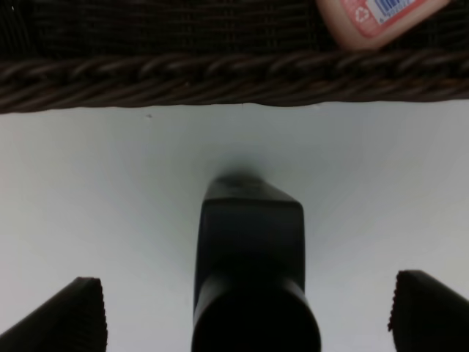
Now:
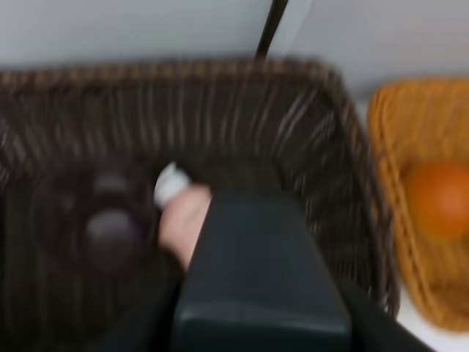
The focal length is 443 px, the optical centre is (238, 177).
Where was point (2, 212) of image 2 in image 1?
out of view
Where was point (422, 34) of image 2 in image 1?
out of view
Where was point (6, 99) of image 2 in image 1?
out of view
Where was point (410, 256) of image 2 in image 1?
out of view
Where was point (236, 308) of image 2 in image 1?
moved
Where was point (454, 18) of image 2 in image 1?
out of view
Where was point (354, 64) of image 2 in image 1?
out of view
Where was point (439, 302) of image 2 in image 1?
out of view
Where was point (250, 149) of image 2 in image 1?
out of view
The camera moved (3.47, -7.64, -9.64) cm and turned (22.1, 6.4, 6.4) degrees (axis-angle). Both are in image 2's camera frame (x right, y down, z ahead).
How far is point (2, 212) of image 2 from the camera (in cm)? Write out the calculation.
In image 1: out of view, so can't triangulate
Depth ≈ 34.2 cm
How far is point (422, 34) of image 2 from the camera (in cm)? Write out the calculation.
In image 1: out of view, so can't triangulate
Depth ≈ 40.0 cm
